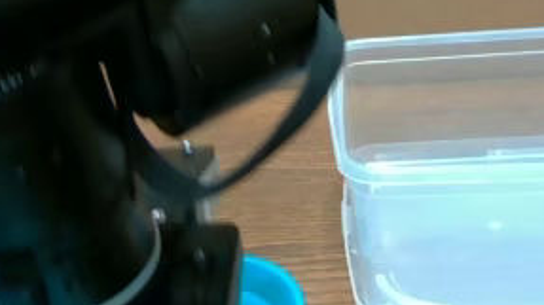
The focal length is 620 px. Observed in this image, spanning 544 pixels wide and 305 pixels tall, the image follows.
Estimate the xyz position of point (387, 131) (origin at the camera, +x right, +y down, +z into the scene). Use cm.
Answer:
(9.0, -1.7, 47.8)

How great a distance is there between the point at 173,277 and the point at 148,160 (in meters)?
0.050

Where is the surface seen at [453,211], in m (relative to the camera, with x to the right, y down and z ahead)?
(0.093, 0.030, 0.316)

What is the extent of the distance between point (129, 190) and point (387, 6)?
453 millimetres

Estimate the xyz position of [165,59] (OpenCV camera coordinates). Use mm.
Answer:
(-30, -26, 171)

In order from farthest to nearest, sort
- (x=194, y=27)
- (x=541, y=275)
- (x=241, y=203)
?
1. (x=241, y=203)
2. (x=541, y=275)
3. (x=194, y=27)

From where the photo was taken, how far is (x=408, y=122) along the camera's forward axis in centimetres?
47.1

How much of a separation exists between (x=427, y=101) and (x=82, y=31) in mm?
338

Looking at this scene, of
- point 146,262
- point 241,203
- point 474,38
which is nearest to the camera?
point 146,262

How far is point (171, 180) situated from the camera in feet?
0.692

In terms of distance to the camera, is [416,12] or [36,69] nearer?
[36,69]

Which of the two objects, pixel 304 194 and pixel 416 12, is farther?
pixel 416 12

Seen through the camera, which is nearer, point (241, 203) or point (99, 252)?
point (99, 252)

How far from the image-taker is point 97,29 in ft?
0.531

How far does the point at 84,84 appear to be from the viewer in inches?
6.46

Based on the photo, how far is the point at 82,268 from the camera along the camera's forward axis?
0.184 m

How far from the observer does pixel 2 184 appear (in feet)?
0.523

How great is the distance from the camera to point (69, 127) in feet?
0.532

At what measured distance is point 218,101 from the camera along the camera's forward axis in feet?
0.600

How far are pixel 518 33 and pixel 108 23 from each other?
341 millimetres

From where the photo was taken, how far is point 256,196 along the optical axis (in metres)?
0.474

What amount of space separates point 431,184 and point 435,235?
0.080 m
